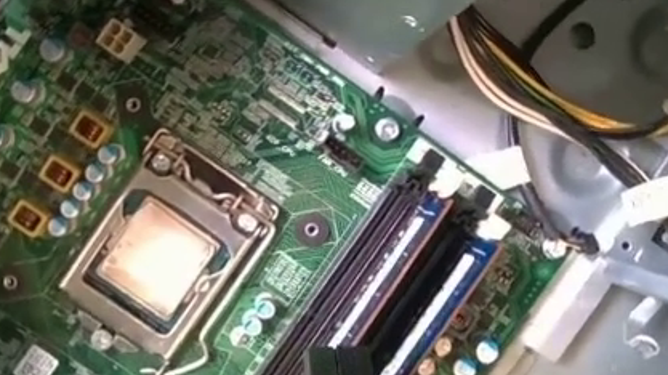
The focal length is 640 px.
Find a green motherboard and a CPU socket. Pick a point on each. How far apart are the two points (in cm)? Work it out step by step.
Green motherboard: pixel (100, 106), depth ≈ 21.7 cm
CPU socket: pixel (189, 229), depth ≈ 21.4 cm
Offset across the image ≈ 5.2 cm
Depth offset = 21.7 - 21.4 = 0.3 cm
Straight-line distance = √(offset across the image² + depth offset²) = √(5.2² + 0.3²) = 5.2 cm
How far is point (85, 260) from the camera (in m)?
0.216
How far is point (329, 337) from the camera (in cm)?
21.3
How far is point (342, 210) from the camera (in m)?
0.221
